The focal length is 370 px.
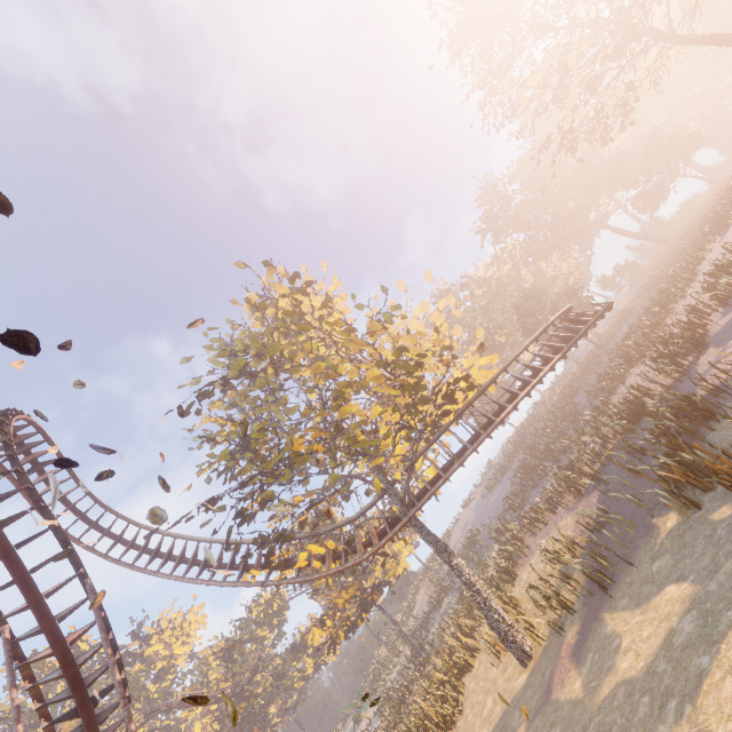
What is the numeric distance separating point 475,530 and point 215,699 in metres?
35.8

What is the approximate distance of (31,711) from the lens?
49656mm

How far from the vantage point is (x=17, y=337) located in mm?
3037

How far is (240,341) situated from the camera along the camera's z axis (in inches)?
746

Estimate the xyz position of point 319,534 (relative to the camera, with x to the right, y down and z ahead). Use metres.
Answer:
(-2.40, 8.73, 18.94)

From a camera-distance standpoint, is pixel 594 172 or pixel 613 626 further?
pixel 594 172

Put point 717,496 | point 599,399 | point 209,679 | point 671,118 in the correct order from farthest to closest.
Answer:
1. point 671,118
2. point 209,679
3. point 599,399
4. point 717,496

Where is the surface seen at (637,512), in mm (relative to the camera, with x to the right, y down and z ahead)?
(9115, 4932, 12281)

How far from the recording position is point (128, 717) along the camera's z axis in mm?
9781

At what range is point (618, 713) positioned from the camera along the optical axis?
676 cm

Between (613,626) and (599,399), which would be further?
(599,399)

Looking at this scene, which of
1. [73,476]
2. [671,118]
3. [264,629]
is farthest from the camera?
[671,118]

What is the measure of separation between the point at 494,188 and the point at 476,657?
74.0 m

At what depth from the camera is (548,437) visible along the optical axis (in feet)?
124

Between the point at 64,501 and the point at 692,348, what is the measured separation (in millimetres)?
33473

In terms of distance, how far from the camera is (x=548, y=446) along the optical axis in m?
35.5

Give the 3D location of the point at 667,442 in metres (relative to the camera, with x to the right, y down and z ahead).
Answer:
(9.93, 2.51, 12.05)

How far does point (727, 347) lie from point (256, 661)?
57.1 meters

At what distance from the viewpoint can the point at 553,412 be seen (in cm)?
4862

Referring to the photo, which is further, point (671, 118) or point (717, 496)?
point (671, 118)

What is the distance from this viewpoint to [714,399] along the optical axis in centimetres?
1185

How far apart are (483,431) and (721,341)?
9746 mm

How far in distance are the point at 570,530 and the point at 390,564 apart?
710 inches
